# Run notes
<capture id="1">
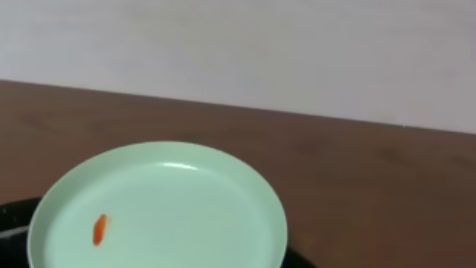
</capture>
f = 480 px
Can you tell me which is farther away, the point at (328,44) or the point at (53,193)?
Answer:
The point at (328,44)
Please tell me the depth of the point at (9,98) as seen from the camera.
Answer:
598 millimetres
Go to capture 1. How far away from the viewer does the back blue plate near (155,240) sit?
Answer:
349 millimetres
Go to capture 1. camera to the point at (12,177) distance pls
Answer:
434 millimetres
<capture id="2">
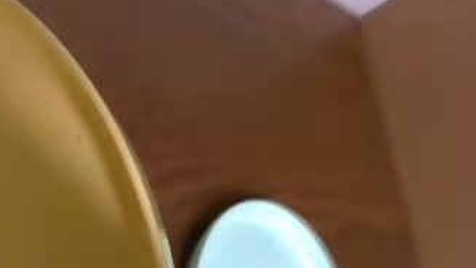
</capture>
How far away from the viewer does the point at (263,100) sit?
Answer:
491 millimetres
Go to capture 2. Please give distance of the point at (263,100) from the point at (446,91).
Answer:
253 millimetres
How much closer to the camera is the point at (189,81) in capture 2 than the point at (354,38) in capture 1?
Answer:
146 millimetres
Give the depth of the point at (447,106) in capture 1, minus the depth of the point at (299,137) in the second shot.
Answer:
85 millimetres
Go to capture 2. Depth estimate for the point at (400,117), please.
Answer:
645 millimetres
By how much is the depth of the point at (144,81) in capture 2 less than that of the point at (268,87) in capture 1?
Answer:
218 millimetres
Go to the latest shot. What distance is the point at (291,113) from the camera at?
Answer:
517 millimetres
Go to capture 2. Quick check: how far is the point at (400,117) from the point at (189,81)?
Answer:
332 millimetres
